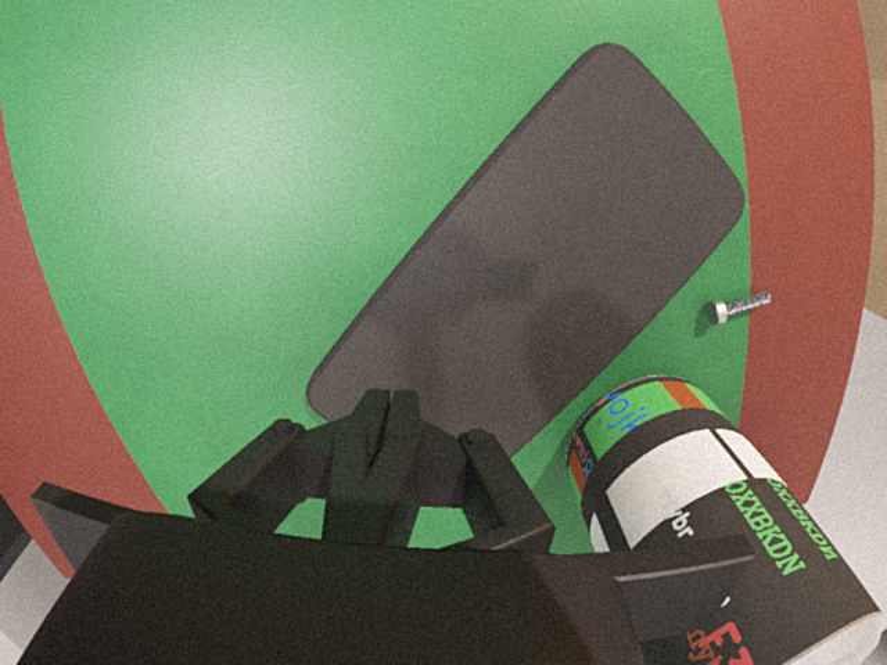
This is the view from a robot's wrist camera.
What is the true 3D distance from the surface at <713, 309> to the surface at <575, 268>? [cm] 5.9cm
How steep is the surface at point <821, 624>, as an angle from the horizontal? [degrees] 90 degrees
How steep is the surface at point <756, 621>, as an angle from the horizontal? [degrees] 90 degrees
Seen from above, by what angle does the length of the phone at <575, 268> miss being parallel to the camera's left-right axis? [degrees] 50 degrees
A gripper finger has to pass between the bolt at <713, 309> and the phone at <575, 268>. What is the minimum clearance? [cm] 1.6cm
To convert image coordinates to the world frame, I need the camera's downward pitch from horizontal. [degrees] 67 degrees
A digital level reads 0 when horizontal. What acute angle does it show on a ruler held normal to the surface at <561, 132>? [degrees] 90 degrees
